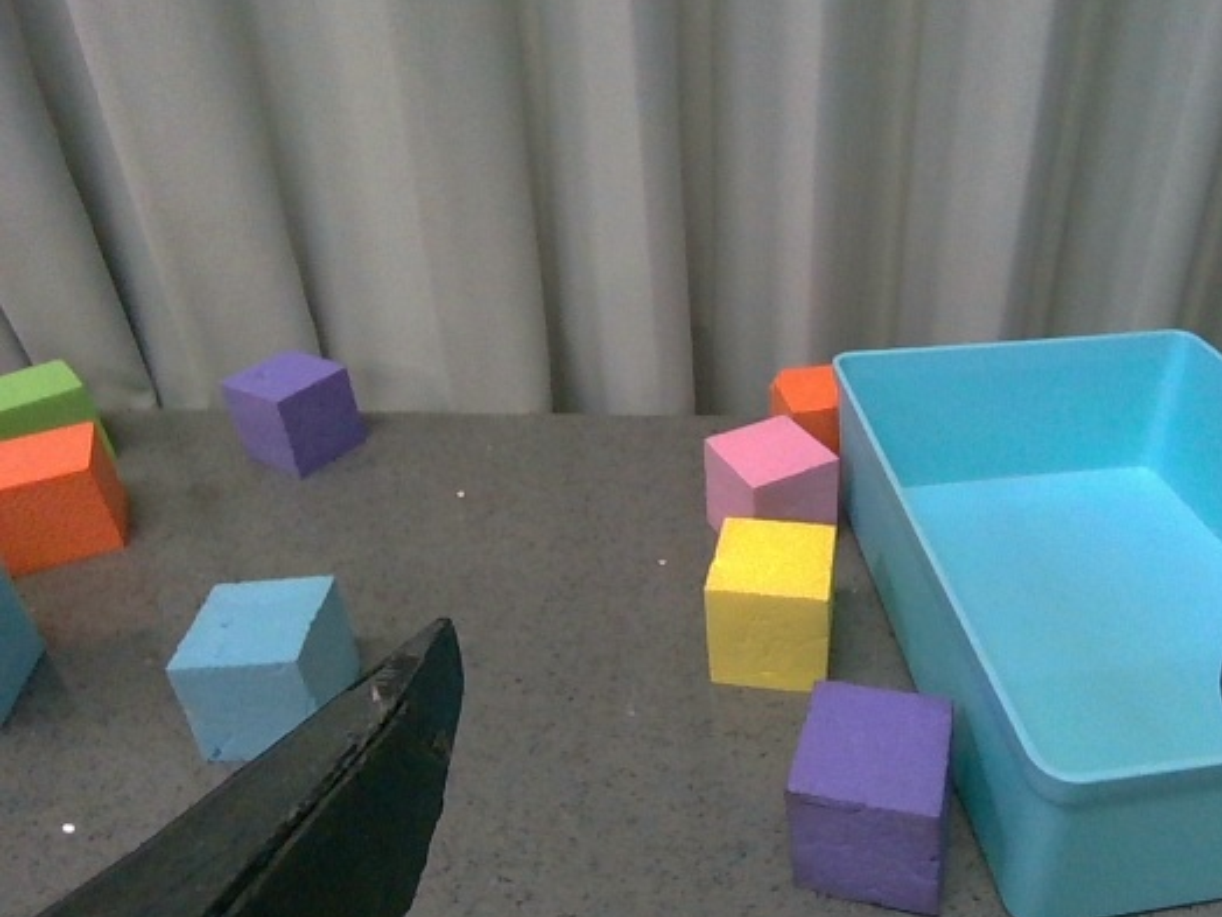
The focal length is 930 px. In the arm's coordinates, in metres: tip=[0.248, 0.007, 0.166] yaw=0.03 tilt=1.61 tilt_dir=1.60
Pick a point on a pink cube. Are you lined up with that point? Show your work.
Pink cube: at (770, 470)
Going straight down, the gripper lands: below the picture
Error right in the picture ≈ -0.001 m
Error up in the picture ≈ 0.376 m
Picture right, in the arm's axes = (cos(yaw), sin(yaw)) = (cos(0.03), sin(0.03)) = (1.000, 0.030)
Picture up, in the arm's axes = (-sin(yaw), cos(yaw)) = (-0.030, 1.000)
Move = error right · picture right + error up · picture up = -0.001 · (1.000, 0.030) + 0.376 · (-0.030, 1.000) = (-0.012, 0.376) m
Goal = tip + move = (0.248, 0.007) + (-0.012, 0.376) = (0.236, 0.383) m
Distance to move = √((-0.012)² + 0.376²) = 0.376 m
Lined up (within 0.02 m)? 0.376 ≥ 0.02, so no
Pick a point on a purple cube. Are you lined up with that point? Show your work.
Purple cube: at (868, 780)
Going straight down, the gripper lands: below the picture
Error right in the picture ≈ 0.031 m
Error up in the picture ≈ 0.166 m
Picture right, in the arm's axes = (cos(yaw), sin(yaw)) = (cos(0.03), sin(0.03)) = (1.000, 0.030)
Picture up, in the arm's axes = (-sin(yaw), cos(yaw)) = (-0.030, 1.000)
Move = error right · picture right + error up · picture up = 0.031 · (1.000, 0.030) + 0.166 · (-0.030, 1.000) = (0.026, 0.167) m
Goal = tip + move = (0.248, 0.007) + (0.026, 0.167) = (0.274, 0.174) m
Distance to move = √(0.026² + 0.167²) = 0.169 m
Lined up (within 0.02 m)? 0.169 ≥ 0.02, so no
